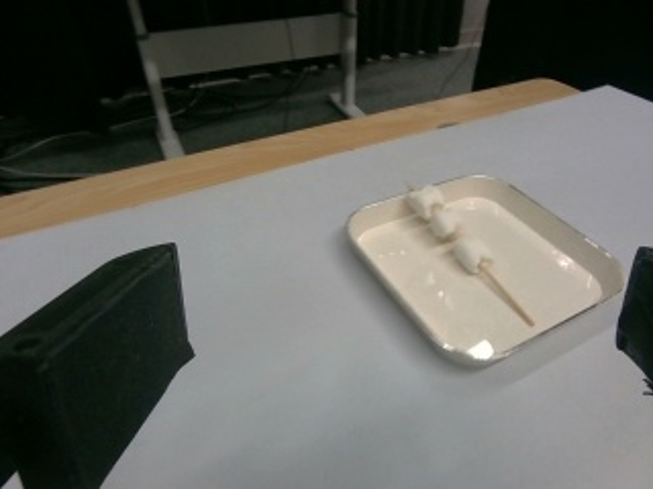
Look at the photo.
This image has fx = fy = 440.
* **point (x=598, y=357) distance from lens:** 10 inches.
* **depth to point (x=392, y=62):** 94 inches.
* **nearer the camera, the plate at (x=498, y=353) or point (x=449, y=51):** The plate at (x=498, y=353).
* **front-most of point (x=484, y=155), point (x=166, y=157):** Point (x=484, y=155).
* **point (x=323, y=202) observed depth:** 15 inches.
